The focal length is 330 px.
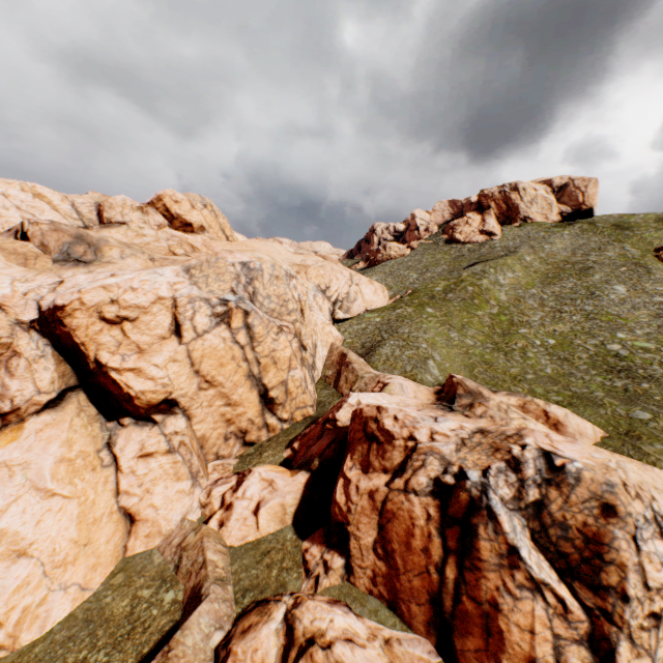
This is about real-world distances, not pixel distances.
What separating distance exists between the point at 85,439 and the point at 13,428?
3.39 m

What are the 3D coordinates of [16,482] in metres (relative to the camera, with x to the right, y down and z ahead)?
(-15.73, 7.52, 16.53)

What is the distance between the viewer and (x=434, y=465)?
619 inches

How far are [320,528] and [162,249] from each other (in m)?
30.5

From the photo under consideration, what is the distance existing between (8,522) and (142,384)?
8297mm

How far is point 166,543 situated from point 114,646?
196 inches

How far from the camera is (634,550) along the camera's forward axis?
11.5 metres

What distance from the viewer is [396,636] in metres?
13.0

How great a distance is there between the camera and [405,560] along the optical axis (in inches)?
567

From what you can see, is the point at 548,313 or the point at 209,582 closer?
the point at 209,582

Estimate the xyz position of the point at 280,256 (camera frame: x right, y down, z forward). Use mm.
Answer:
(-7029, -10294, 45438)

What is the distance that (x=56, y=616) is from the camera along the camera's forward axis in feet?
48.9

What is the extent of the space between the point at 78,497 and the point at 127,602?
5990mm

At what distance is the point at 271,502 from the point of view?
65.4 ft

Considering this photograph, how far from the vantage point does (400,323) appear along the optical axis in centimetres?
4222

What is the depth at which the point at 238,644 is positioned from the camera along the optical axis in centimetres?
1250

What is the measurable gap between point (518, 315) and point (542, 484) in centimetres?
3633

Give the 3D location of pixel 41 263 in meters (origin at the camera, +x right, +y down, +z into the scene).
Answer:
(-23.56, -5.52, 26.97)

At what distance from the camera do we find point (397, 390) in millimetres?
28922

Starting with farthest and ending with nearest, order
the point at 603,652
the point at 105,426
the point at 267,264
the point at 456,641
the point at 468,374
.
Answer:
the point at 468,374 → the point at 267,264 → the point at 105,426 → the point at 456,641 → the point at 603,652

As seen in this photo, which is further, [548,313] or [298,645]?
[548,313]

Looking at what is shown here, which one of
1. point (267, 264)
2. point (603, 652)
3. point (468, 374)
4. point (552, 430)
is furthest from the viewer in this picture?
point (468, 374)

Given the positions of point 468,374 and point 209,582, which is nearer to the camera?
point 209,582
